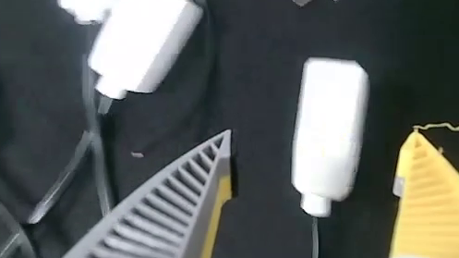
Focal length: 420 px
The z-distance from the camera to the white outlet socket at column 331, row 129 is 17 cm.
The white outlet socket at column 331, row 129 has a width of 3 cm.
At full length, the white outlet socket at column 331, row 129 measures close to 6 cm.
